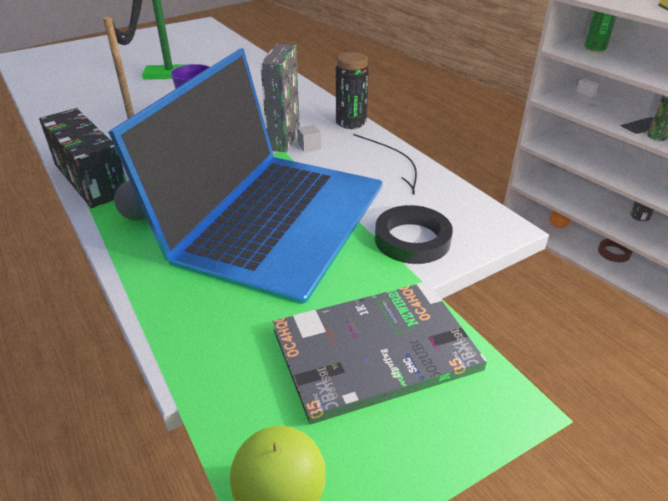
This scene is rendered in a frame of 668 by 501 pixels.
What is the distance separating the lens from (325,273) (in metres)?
0.768

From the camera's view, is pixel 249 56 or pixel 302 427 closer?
pixel 302 427

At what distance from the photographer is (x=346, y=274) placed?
772 millimetres

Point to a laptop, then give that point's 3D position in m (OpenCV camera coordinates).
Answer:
(236, 188), at (-0.156, -0.099, 0.908)

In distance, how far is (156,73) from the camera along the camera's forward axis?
1.298 m

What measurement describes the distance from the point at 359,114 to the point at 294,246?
0.399 m

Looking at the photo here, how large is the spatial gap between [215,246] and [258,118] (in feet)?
0.870

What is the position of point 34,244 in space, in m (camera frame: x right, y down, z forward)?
(-1.089, -0.023, 2.066)

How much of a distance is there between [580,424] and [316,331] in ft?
3.605

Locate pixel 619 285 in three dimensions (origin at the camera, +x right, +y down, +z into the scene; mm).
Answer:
(937, 117, 1868)

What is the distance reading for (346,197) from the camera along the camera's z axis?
0.899 metres

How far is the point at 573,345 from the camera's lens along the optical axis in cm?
168.4

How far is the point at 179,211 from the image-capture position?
0.789 meters

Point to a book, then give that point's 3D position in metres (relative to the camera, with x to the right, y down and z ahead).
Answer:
(374, 350), at (0.046, 0.113, 0.645)

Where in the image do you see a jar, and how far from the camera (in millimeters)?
(351, 90), 1055 millimeters

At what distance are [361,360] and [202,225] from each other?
1.124ft

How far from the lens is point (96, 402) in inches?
60.01

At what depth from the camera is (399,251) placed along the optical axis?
782 millimetres

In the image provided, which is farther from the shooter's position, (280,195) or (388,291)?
(280,195)

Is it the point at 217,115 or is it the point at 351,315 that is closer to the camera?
the point at 351,315

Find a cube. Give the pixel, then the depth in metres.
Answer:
[309,138], 1.023 metres
